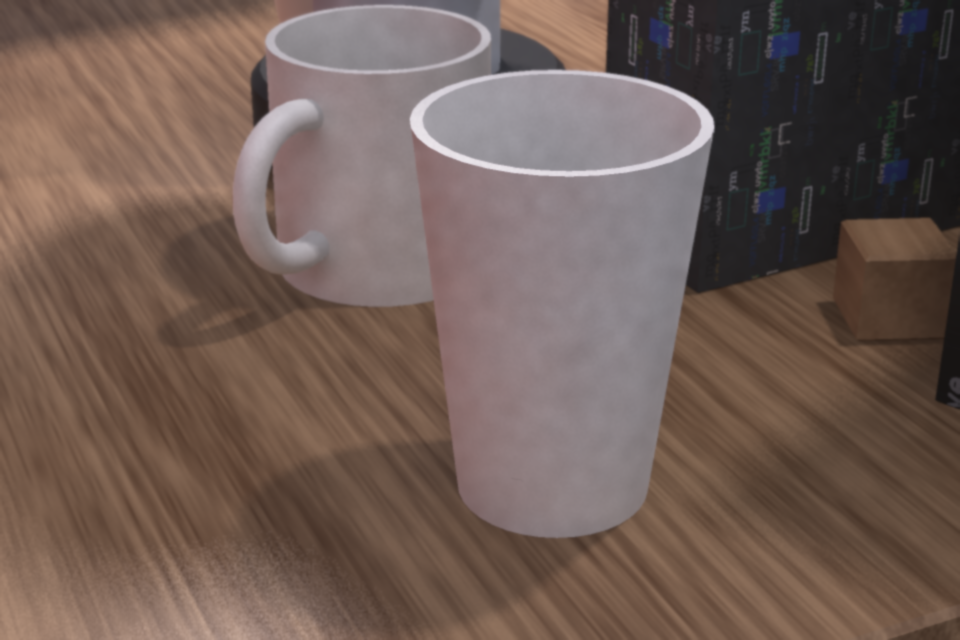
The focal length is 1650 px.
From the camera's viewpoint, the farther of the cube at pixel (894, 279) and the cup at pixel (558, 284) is the cube.
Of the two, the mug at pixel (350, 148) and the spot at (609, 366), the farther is the mug at pixel (350, 148).
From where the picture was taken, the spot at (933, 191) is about 0.588 metres away.
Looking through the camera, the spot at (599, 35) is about 0.807 metres away.
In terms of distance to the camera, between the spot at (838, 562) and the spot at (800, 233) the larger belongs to the spot at (800, 233).
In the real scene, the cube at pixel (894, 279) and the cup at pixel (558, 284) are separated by 0.169 metres, point to point.
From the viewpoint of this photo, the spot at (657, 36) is 0.540 metres away.
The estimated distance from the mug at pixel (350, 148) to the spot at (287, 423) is 0.095 metres.
